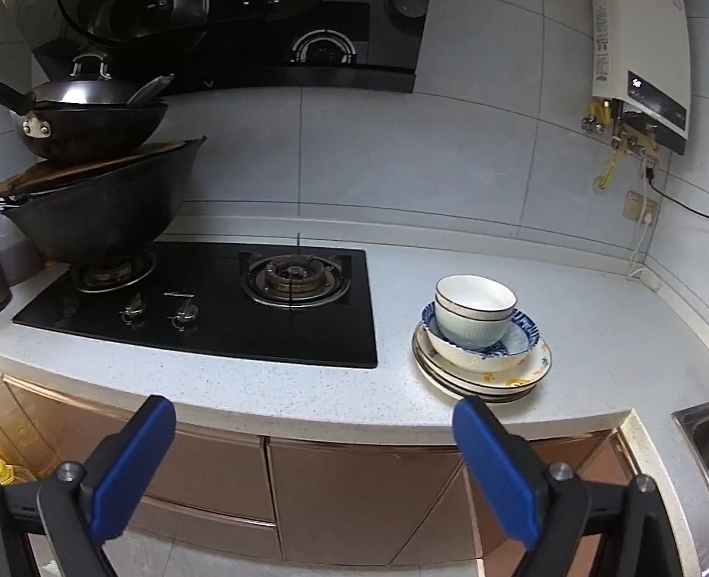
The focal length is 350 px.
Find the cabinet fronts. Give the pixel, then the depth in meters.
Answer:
[354,494], 0.514 meters

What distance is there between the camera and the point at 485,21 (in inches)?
24.39

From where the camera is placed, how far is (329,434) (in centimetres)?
41.0

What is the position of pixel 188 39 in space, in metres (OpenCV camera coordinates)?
(-0.347, -0.560, 0.562)

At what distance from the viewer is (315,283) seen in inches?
25.51

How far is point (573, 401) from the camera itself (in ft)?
1.457

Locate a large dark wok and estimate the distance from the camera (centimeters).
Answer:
[93, 209], 42.1 centimeters

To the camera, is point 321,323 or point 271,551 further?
point 271,551

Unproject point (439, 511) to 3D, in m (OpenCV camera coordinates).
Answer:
(0.177, 0.427, 0.566)

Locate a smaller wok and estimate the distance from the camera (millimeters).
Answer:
[93,118], 358 millimeters

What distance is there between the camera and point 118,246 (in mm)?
515

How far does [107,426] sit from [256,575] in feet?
2.387

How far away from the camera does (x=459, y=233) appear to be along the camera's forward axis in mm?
886

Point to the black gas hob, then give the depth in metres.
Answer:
(206, 312), 0.557 metres

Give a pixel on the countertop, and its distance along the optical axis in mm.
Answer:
(263, 392), 426 mm

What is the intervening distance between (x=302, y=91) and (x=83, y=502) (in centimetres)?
83.8

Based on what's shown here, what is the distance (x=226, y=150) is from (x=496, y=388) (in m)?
0.775

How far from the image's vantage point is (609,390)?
464mm

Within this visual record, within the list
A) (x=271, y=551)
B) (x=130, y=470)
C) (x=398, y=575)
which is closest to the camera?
(x=130, y=470)

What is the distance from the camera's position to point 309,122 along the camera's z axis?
0.754m

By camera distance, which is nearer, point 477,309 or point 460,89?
point 477,309

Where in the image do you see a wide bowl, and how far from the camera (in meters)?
(514,340), 0.476 meters

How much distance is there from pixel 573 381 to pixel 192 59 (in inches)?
38.57
